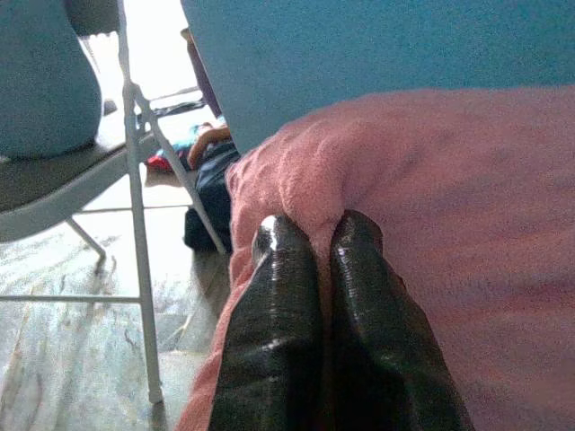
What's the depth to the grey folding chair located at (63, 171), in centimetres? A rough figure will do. The depth is 53 centimetres.
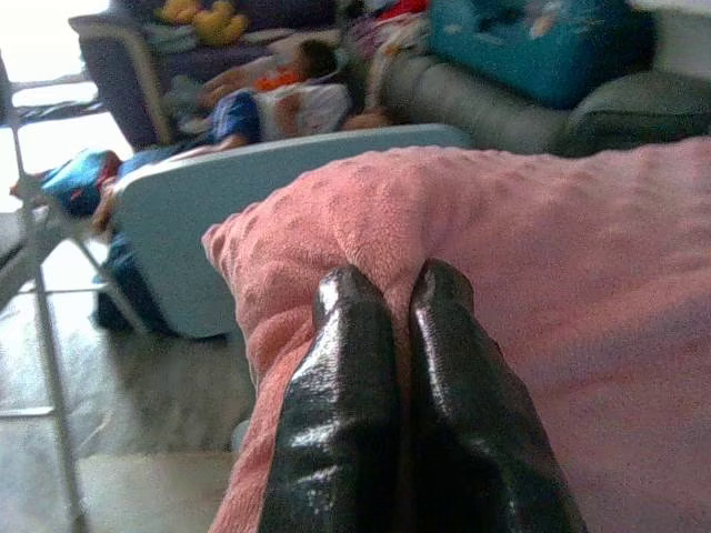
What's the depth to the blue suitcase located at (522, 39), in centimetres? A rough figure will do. The depth is 95 centimetres.
